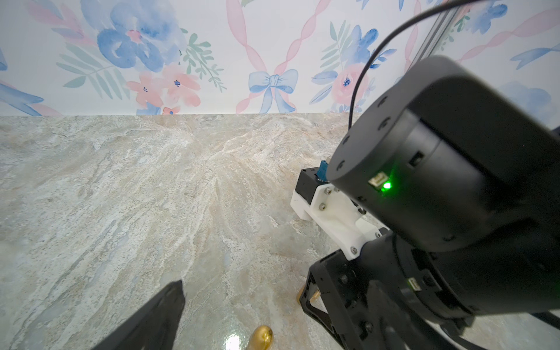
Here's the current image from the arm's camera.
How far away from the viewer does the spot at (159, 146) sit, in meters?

~0.384 meters

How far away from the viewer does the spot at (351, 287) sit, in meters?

~0.147 meters

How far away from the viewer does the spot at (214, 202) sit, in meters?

~0.322 meters

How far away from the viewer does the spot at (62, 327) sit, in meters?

~0.191 meters

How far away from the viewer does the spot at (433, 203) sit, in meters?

~0.078 meters

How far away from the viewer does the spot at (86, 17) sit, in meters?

~0.334 meters

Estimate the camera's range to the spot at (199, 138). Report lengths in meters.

~0.425 meters

